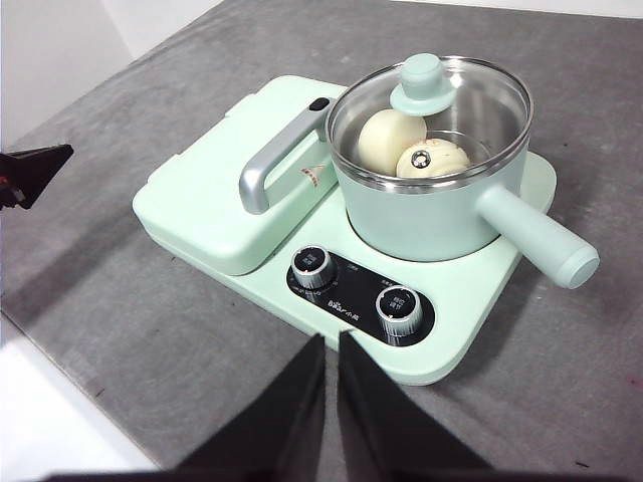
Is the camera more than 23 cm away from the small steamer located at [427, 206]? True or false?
true
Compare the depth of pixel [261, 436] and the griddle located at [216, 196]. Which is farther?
the griddle located at [216, 196]
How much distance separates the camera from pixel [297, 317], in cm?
about 36.5 cm
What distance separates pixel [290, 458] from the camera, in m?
about 0.075 m
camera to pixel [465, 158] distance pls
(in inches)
about 13.9 in
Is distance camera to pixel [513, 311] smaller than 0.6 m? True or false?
true
